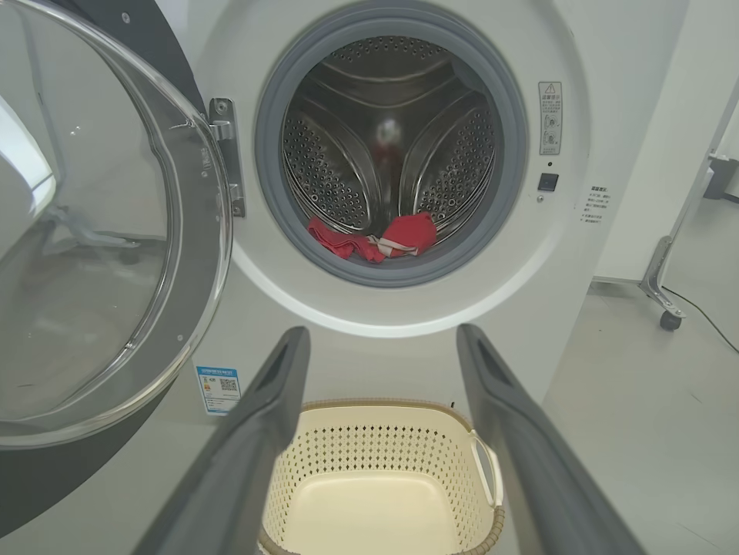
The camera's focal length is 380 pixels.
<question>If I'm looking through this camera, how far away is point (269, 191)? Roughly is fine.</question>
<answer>0.46 m</answer>
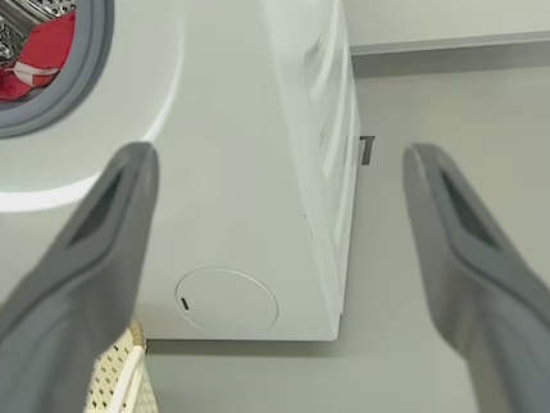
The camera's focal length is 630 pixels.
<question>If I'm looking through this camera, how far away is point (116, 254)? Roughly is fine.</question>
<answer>0.09 m</answer>
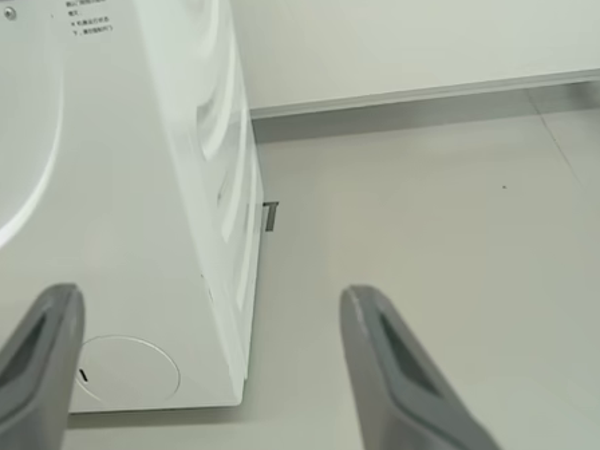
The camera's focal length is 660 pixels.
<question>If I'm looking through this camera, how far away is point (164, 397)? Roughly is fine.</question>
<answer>0.63 m</answer>
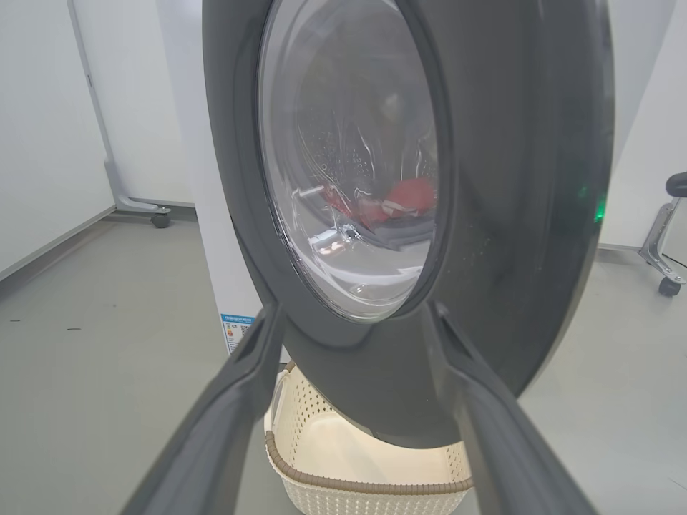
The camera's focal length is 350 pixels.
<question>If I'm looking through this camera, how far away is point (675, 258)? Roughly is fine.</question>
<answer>1.15 m</answer>
